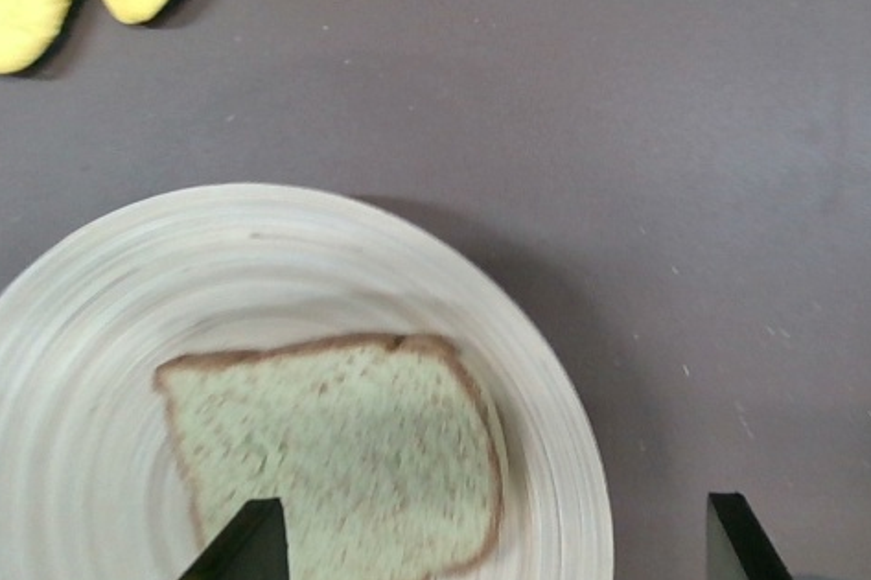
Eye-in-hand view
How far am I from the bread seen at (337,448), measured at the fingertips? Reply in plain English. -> The fingertips are 160 millimetres from the bread seen at (337,448).
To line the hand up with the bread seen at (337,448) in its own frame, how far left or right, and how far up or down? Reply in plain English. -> To line the gripper up with the bread seen at (337,448) in its own frame, it should move 75 millimetres left and 41 millimetres down.
